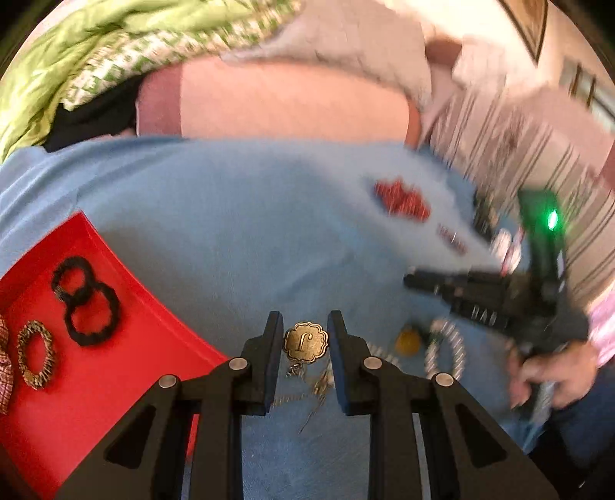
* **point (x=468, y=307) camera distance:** 13.2 centimeters
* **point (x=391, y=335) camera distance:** 20.0 centimeters
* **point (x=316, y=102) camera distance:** 45.9 centimeters
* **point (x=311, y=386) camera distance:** 15.5 centimeters
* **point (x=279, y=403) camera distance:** 14.2 centimeters
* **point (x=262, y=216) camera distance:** 26.7 centimeters
